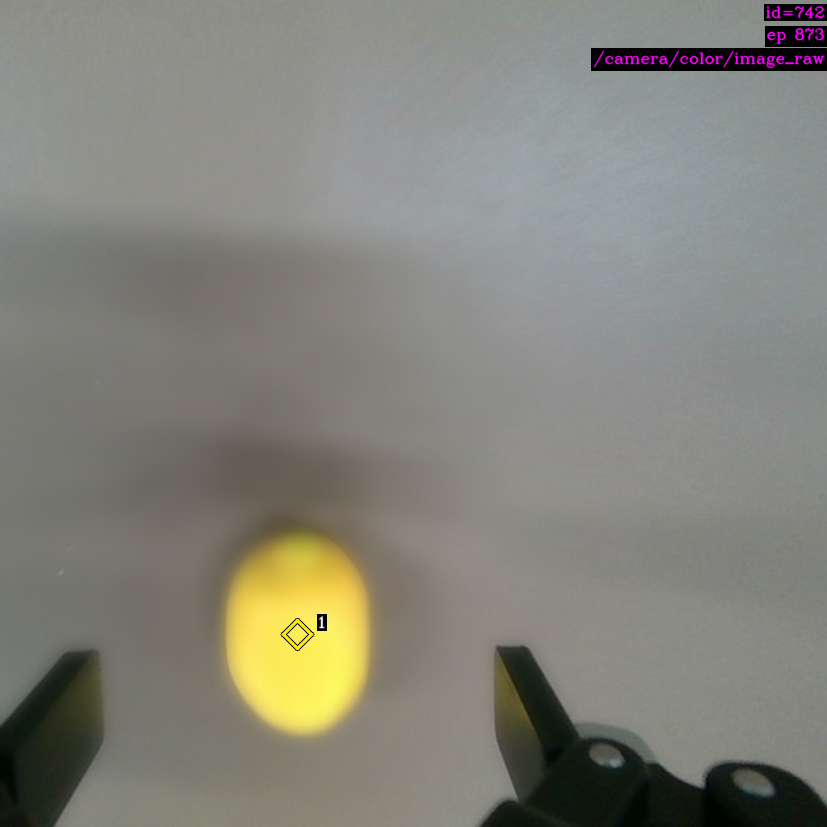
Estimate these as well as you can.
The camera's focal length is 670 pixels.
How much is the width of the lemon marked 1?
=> About 5.9 cm.
